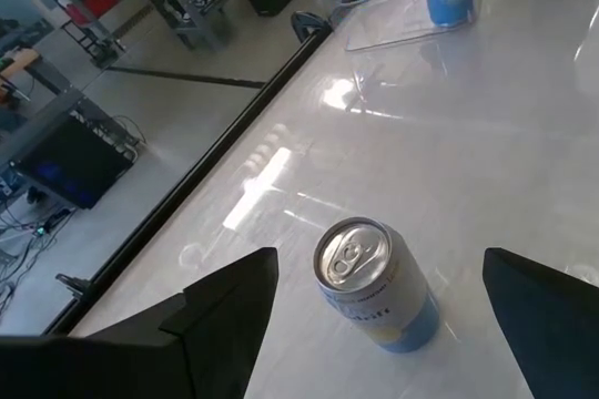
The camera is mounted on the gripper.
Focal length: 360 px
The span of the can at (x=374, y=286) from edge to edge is 0.06 m.
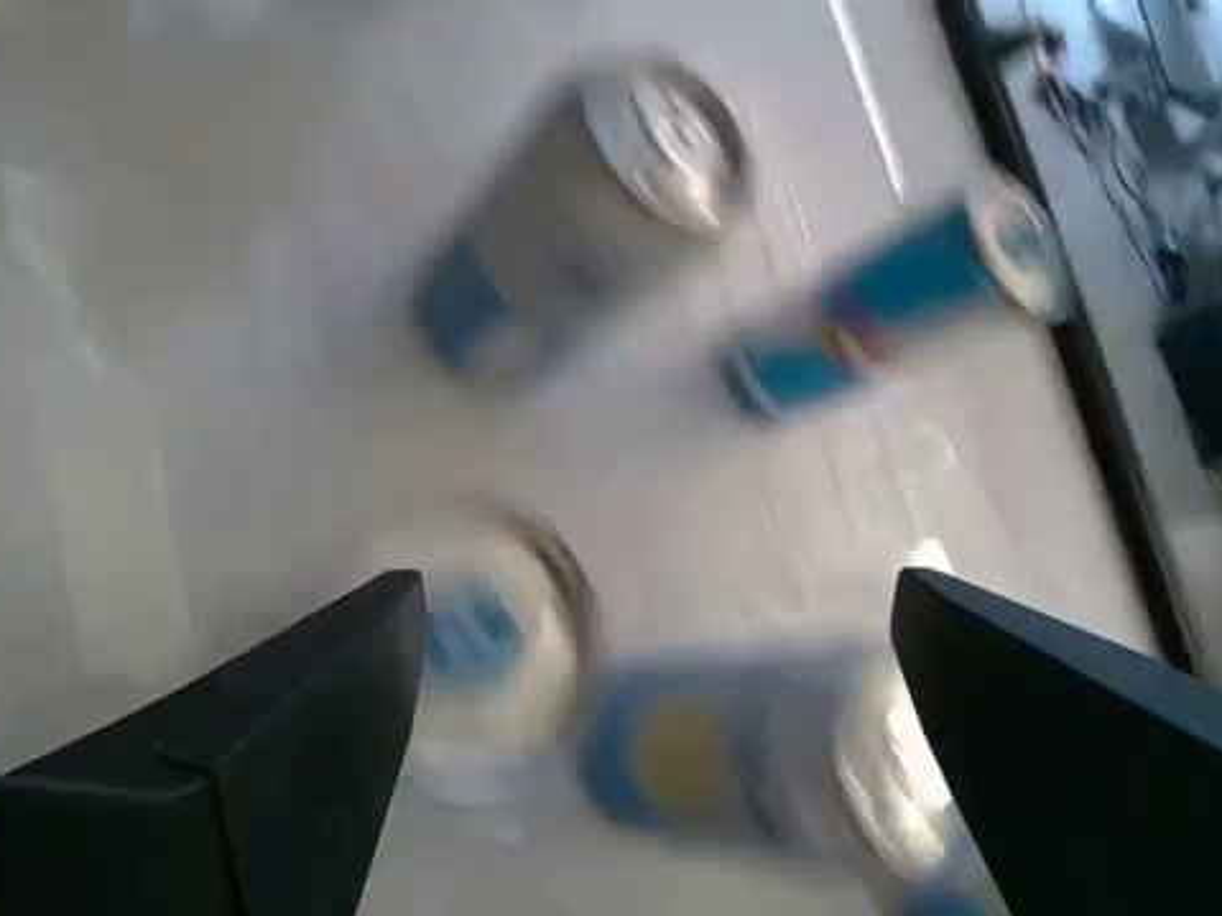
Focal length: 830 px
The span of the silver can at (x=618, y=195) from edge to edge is 0.05 m.
